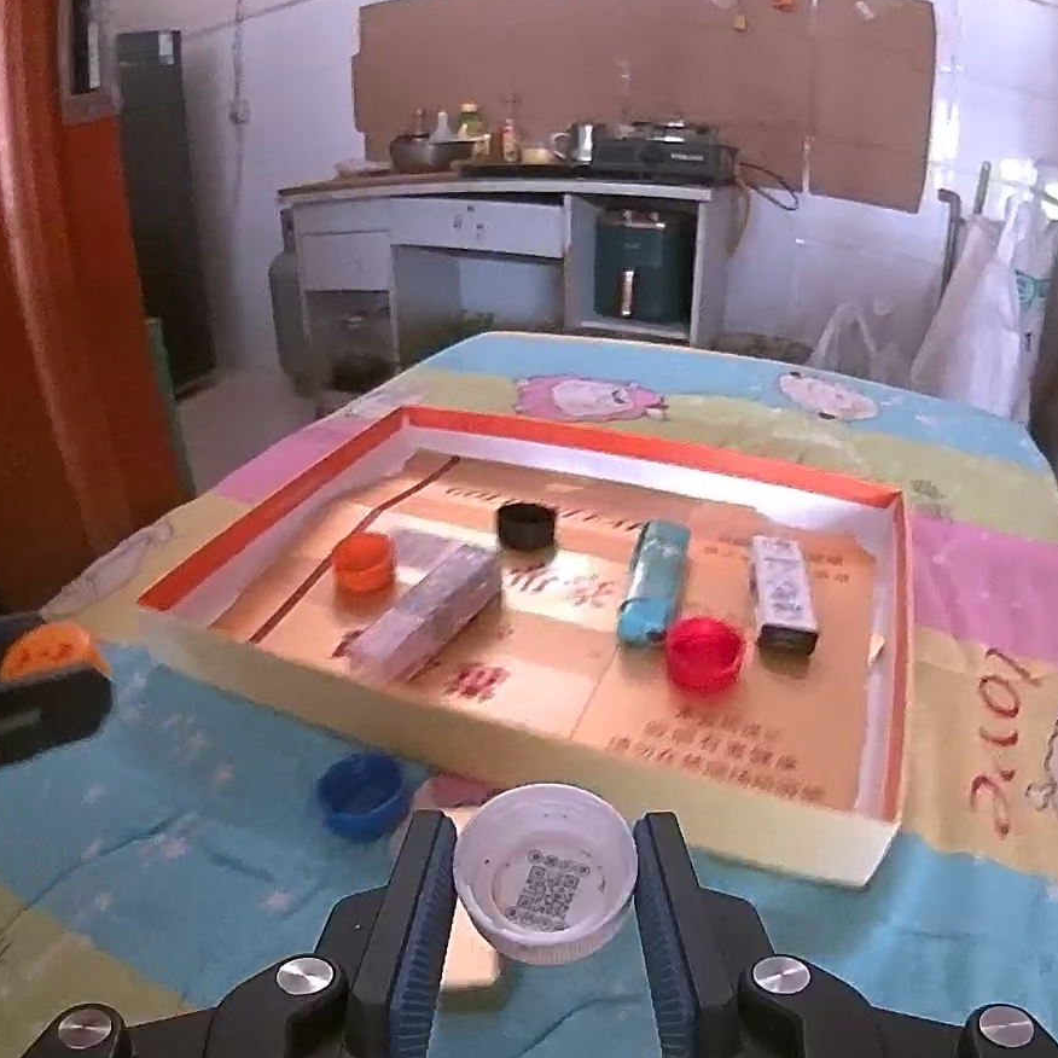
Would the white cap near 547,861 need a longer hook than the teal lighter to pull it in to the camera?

no

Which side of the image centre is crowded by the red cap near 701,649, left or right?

right

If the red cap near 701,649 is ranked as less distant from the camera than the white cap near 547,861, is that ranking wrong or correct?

wrong

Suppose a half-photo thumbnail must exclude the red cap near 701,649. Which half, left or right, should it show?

left

